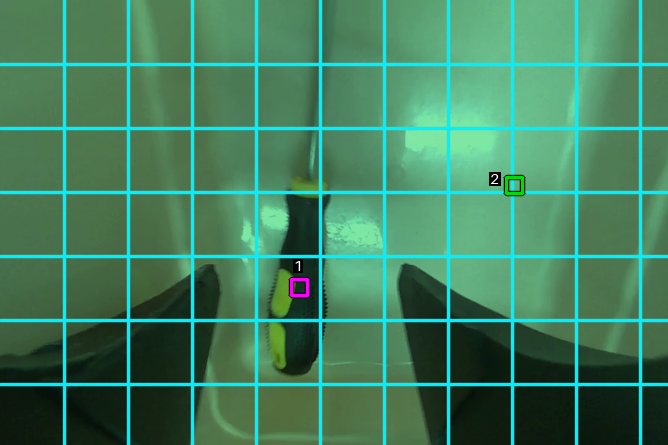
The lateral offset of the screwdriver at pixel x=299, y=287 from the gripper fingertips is 0.6 cm left.
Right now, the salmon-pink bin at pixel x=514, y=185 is 10.4 cm from the gripper tips.
